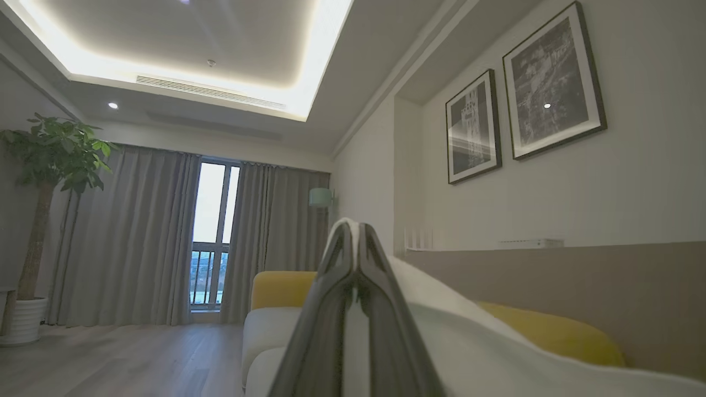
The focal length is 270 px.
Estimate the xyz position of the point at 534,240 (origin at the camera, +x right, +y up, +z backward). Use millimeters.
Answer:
(719, -117, -1057)

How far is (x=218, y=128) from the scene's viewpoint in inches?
130.67

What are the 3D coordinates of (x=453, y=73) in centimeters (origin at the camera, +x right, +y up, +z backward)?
(71.4, 98.3, -190.9)

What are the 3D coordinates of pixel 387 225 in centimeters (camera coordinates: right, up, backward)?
(26.5, -11.7, -209.3)

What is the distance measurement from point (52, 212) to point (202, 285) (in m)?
1.661

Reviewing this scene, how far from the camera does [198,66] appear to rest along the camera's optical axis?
243.0 centimetres

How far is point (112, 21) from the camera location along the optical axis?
1.926 meters

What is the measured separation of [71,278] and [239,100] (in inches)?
101.27

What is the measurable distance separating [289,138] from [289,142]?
10.0cm

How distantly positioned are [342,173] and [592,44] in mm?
2581

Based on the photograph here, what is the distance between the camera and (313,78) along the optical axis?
2.504 m

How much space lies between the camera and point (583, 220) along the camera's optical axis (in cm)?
107.6

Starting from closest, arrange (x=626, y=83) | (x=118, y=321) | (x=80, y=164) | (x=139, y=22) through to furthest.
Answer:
(x=626, y=83), (x=139, y=22), (x=80, y=164), (x=118, y=321)

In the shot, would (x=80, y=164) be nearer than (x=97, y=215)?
Yes

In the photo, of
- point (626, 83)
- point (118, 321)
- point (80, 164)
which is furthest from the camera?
point (118, 321)

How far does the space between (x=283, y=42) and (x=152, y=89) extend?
1.463m

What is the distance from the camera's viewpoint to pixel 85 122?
9.776ft

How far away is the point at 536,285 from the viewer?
963 millimetres

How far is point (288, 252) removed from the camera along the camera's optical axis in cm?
356.1

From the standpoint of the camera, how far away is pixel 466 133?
5.677ft

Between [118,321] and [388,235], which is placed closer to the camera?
[388,235]

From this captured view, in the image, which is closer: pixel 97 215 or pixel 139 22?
pixel 139 22

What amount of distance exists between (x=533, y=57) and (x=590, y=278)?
1137mm
